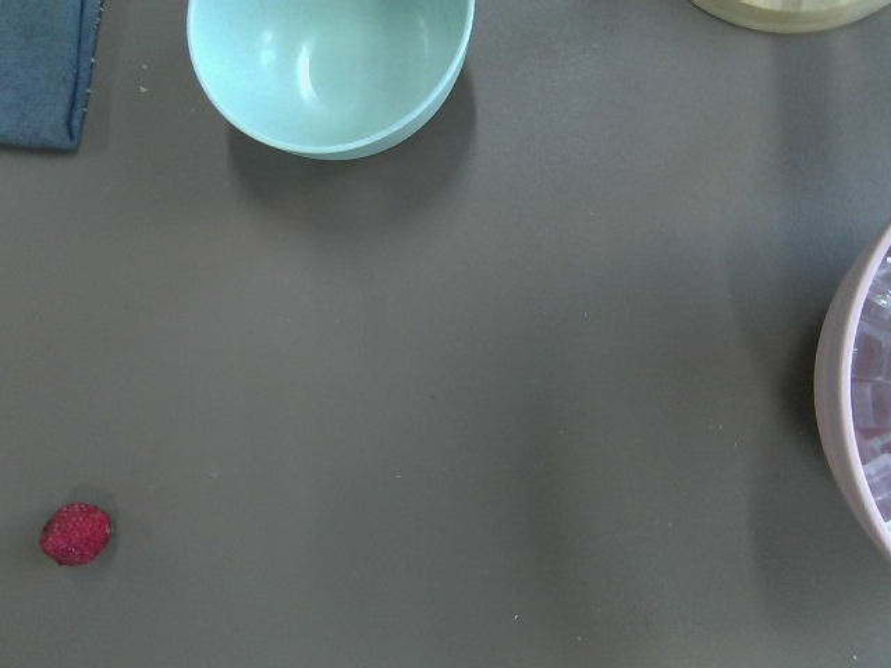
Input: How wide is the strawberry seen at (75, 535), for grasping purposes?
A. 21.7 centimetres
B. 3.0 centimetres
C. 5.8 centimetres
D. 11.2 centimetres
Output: B
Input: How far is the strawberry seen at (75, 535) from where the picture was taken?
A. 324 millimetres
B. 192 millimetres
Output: A
